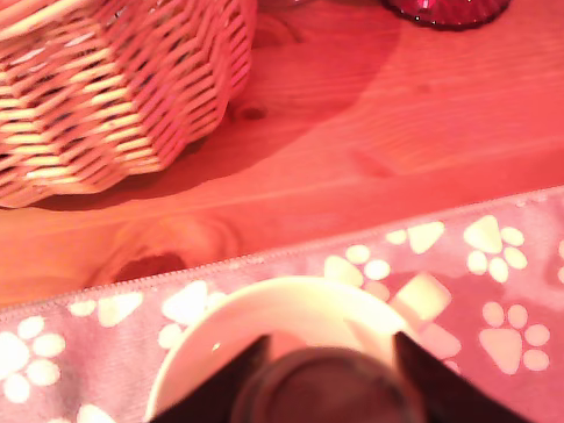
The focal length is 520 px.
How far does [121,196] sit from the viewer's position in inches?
10.15

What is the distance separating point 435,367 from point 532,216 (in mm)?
178

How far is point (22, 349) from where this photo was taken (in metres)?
0.217

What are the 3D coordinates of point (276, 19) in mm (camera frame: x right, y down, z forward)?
(-3, -112, 312)

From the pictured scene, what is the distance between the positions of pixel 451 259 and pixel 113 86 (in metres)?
0.162

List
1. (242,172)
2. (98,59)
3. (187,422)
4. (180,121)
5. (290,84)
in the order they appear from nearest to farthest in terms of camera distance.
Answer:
(187,422) < (98,59) < (180,121) < (242,172) < (290,84)

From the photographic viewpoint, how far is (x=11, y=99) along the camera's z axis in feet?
0.568

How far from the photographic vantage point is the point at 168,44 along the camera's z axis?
18.9cm

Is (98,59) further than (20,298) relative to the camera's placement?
No

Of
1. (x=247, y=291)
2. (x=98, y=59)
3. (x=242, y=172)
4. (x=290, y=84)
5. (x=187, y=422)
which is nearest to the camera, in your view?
(x=187, y=422)

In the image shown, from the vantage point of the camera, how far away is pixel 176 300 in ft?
0.755

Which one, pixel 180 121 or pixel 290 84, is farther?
pixel 290 84

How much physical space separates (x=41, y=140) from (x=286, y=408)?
0.481 feet

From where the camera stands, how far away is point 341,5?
31.8 cm

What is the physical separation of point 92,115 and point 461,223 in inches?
6.67

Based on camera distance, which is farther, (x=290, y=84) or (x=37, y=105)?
(x=290, y=84)

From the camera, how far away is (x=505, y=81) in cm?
29.5

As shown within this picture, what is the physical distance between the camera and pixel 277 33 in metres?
0.308

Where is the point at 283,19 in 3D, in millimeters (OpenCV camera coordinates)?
(1, -112, 312)

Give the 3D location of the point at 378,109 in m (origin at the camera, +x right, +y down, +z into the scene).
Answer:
(0.052, -0.055, 0.285)

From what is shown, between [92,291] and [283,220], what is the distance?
0.090 meters

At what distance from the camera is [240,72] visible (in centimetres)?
24.2

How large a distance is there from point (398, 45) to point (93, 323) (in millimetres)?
220
